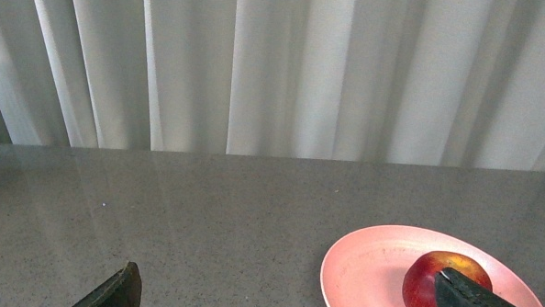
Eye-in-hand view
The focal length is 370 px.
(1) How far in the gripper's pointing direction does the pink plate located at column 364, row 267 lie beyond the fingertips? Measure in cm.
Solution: 27.4cm
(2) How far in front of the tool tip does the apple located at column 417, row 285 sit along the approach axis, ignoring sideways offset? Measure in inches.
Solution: 7.6in
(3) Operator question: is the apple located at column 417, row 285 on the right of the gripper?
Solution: Yes
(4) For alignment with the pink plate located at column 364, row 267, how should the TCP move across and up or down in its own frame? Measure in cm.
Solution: Right 13.3cm, down 22.8cm
